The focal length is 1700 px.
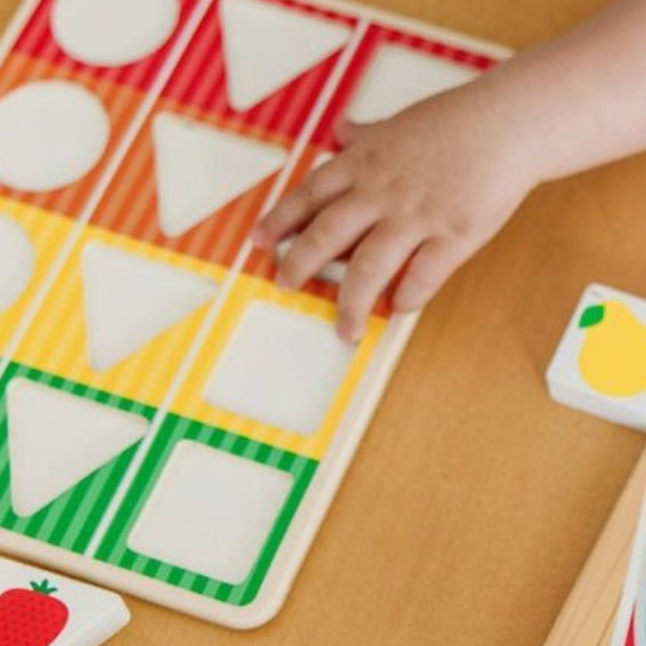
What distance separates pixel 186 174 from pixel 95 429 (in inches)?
4.8

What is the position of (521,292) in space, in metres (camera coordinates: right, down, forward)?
(0.08, -0.01, 0.70)

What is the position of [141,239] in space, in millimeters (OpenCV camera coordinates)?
(-76, -35, 722)

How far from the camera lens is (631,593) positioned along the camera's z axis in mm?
626

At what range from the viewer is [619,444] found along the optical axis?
0.66 metres

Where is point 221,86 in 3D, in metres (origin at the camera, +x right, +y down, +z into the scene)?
(-0.04, -0.10, 0.75)

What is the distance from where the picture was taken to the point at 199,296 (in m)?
0.71

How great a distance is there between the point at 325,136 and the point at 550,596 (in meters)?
0.23

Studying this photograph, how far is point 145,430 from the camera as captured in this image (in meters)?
0.68

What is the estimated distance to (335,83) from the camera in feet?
2.46

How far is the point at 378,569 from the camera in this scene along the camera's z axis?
0.65 m

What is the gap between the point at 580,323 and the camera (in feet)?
2.23

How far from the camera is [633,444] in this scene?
662 mm

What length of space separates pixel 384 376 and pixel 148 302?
0.34 ft

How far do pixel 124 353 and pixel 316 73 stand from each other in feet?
0.51

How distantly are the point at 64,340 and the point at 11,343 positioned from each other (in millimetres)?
21

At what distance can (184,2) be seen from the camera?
78 centimetres

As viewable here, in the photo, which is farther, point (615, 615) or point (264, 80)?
point (264, 80)

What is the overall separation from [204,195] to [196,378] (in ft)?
0.29
